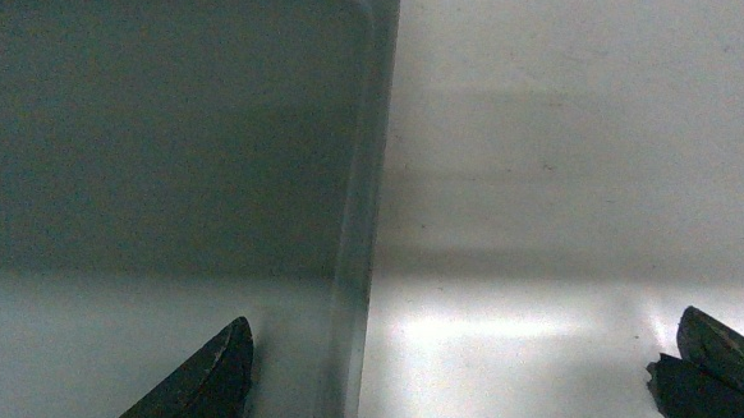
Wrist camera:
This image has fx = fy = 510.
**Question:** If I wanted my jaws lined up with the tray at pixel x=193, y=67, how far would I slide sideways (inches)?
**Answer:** Left 2.8 in

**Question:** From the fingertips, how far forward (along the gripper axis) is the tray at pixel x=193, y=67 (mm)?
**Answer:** 67 mm

